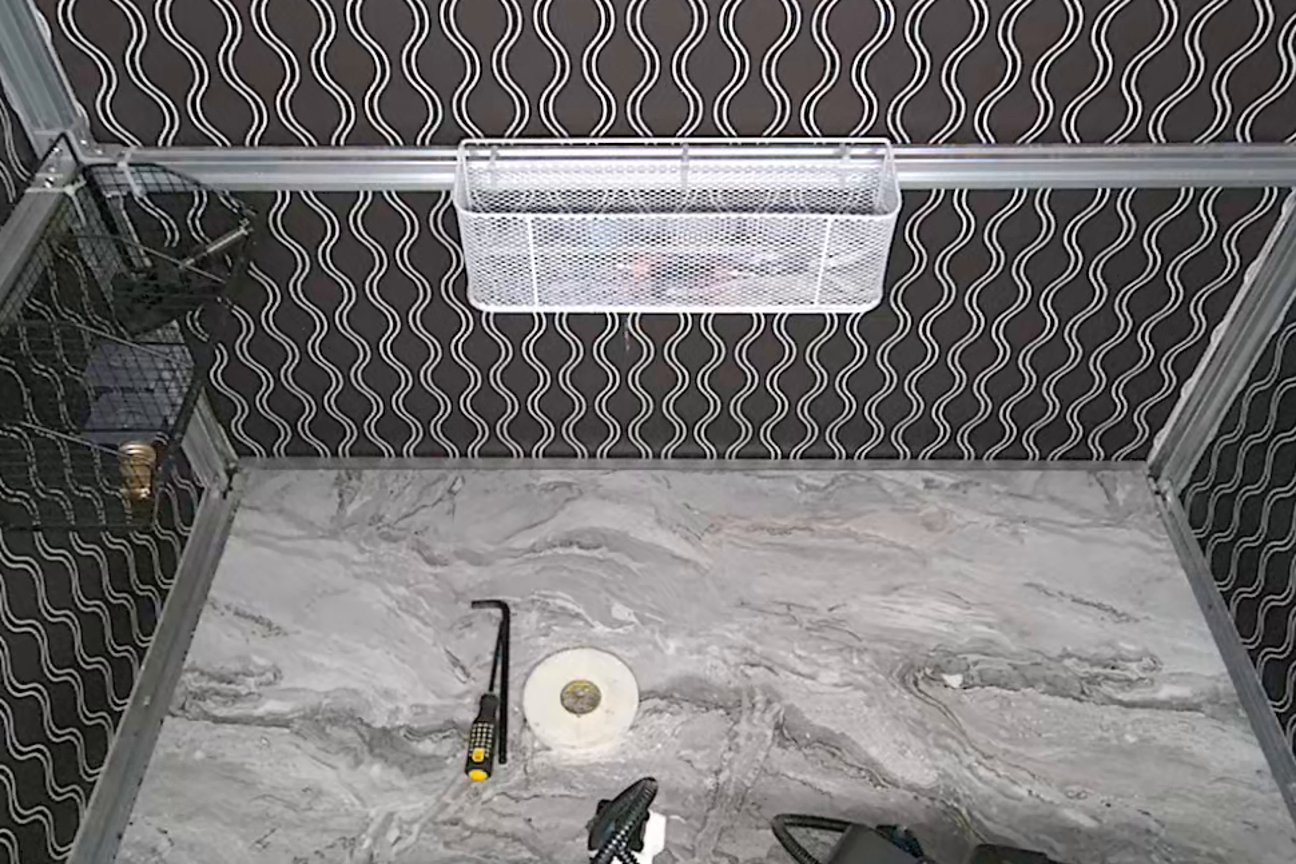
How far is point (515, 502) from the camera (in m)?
1.196
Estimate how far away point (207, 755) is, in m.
0.981
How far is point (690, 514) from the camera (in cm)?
117.7
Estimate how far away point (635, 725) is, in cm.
99.5
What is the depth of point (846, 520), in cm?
117.1
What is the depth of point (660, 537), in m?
1.158
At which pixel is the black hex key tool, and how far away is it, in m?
(491, 719), 0.989 m
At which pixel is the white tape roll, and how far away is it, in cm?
(549, 719), 99.5 cm
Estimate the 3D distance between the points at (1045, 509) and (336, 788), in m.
0.857
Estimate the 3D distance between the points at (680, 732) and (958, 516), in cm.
44.3
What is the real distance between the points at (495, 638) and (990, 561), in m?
0.566
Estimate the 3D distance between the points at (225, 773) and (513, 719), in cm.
28.2
